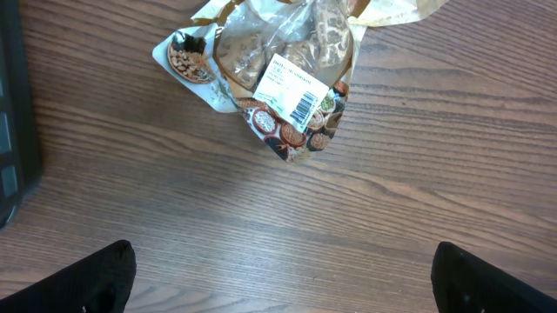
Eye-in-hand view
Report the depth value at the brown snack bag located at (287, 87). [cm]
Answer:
20.2
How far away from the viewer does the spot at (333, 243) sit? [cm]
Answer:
30.0
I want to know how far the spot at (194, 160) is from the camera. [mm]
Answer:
259
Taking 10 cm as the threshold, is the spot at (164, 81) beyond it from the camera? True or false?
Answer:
true
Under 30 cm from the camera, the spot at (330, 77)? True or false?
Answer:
true
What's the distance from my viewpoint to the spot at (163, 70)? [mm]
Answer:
237
